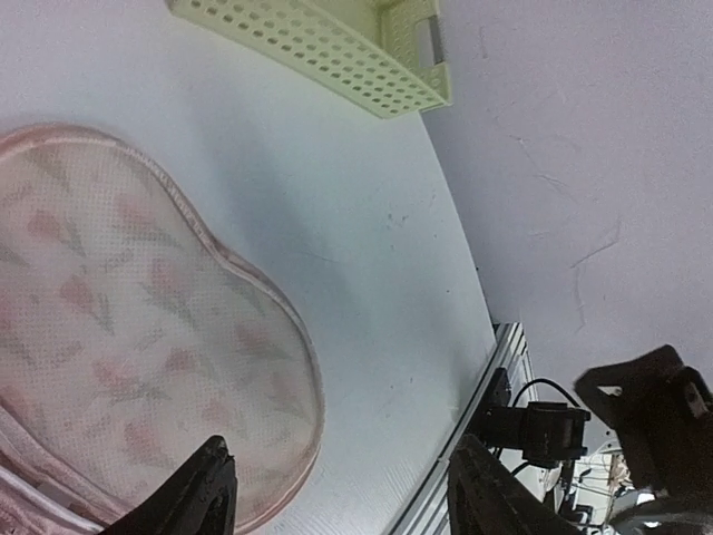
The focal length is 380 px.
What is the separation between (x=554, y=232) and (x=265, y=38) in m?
0.450

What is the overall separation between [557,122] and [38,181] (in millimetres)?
536

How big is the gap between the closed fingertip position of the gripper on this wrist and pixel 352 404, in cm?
25.3

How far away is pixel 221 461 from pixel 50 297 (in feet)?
0.527

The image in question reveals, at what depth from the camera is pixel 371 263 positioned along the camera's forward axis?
14.65 inches

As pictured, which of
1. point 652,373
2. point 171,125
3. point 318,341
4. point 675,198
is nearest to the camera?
point 652,373

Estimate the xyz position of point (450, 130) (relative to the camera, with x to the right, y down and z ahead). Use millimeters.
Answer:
(147, -186, 507)

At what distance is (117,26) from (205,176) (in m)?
0.136

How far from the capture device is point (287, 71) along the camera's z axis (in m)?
0.318

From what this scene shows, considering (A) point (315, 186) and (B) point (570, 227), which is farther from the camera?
(B) point (570, 227)

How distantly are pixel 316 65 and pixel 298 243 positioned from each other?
6.44 inches

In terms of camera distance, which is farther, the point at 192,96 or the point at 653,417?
the point at 192,96

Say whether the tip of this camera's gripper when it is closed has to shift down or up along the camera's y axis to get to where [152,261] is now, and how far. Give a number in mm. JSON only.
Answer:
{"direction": "up", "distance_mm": 53}

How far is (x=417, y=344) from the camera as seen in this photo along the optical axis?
41.8 cm

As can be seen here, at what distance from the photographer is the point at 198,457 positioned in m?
0.077

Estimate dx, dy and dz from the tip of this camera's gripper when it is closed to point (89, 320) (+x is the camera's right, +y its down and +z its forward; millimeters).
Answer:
(-148, -19, 90)

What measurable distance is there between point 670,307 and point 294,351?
0.543 metres

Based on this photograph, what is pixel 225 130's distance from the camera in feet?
0.876

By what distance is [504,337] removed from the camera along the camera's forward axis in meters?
0.596

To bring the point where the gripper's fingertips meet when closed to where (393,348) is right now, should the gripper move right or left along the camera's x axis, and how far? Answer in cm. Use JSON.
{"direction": "right", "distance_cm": 4.9}

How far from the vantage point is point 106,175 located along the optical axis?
7.76 inches

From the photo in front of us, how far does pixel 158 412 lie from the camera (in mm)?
206

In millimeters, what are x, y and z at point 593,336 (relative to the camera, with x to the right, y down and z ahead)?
(403, 122, 527)

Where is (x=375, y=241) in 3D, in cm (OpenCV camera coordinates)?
(2.9, -2.1, 38.2)

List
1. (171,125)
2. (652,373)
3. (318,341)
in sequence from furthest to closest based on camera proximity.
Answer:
(318,341), (171,125), (652,373)

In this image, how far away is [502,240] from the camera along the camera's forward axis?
0.544 metres

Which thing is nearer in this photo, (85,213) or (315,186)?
(85,213)
